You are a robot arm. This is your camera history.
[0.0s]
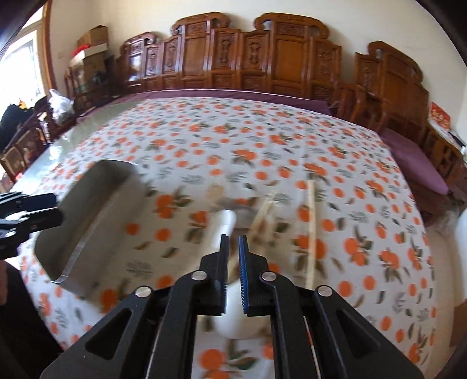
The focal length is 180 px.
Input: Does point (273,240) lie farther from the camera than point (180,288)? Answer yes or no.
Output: Yes.
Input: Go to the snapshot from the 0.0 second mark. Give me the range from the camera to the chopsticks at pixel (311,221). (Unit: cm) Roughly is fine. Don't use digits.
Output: Twenty-three centimetres.
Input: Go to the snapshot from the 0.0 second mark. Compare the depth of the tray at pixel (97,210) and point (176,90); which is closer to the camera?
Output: The tray at pixel (97,210).
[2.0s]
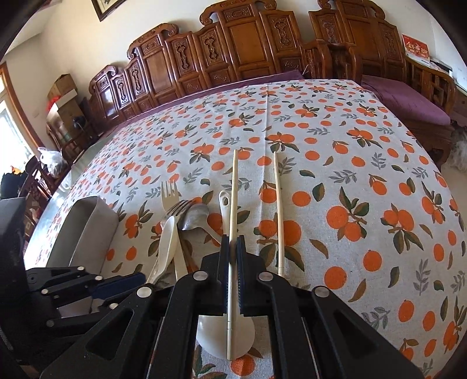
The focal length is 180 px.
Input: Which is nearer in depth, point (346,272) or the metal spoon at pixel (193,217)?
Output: Point (346,272).
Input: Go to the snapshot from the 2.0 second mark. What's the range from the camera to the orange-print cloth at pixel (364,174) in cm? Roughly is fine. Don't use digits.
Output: Eighteen centimetres.
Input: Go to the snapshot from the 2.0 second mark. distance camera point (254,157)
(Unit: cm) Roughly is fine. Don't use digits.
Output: Twenty-six centimetres.
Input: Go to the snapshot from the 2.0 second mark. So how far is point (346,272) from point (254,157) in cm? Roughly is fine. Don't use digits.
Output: Twenty centimetres.
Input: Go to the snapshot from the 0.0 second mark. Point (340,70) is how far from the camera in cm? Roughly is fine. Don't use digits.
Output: Eighty-two centimetres.
